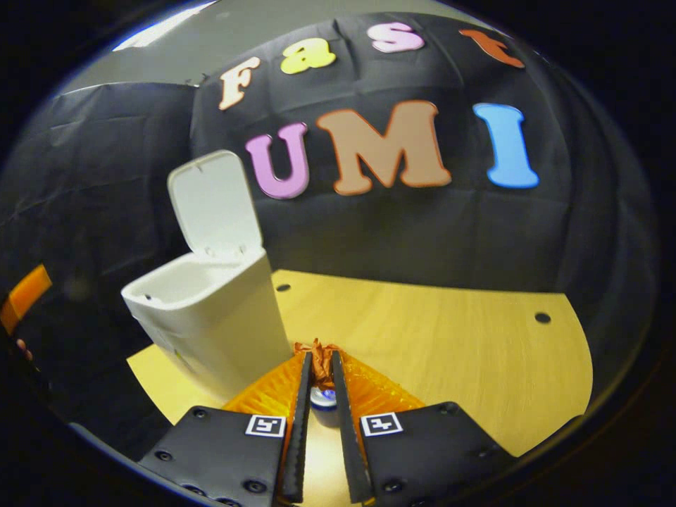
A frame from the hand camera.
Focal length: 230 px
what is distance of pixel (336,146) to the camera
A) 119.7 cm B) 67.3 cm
B

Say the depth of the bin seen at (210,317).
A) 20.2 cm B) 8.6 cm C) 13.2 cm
A

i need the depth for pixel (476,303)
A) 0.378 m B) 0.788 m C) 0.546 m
C

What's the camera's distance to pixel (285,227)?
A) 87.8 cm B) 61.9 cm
A

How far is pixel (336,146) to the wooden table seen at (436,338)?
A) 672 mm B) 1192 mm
A

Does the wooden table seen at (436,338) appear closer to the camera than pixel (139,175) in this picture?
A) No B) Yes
B

